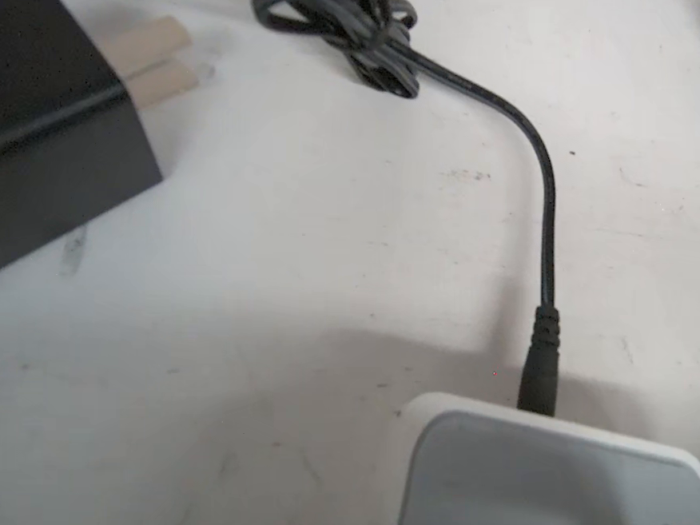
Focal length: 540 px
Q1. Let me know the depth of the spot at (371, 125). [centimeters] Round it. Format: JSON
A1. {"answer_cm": 14}

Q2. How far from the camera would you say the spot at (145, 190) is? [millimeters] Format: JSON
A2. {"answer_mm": 127}

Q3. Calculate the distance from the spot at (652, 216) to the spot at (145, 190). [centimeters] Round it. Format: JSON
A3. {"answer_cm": 13}

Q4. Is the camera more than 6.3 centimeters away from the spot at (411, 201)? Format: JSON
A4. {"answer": true}

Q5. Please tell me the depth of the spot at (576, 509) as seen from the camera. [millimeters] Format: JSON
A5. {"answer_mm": 94}

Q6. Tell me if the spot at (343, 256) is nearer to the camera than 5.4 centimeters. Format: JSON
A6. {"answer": false}

